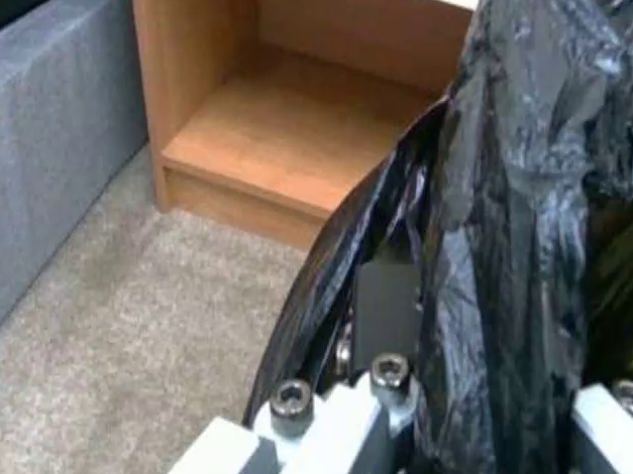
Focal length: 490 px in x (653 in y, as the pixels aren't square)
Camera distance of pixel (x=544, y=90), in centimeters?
8.6 centimeters.

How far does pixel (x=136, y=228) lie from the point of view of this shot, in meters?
0.642 meters.

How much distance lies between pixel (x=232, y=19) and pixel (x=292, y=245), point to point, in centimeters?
28.2 centimeters.

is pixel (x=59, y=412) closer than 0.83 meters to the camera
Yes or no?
Yes.

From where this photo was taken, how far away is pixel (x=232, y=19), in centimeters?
74.2 centimeters.

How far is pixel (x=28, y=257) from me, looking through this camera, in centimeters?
55.3 centimeters.

